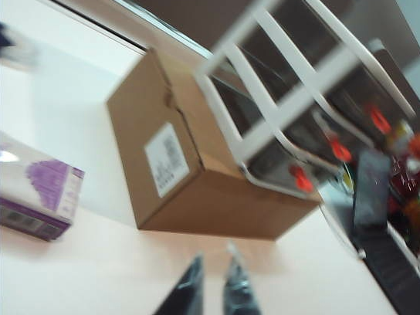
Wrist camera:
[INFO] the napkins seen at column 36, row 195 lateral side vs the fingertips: Left.
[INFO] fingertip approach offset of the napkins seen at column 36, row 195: 11.5 cm.
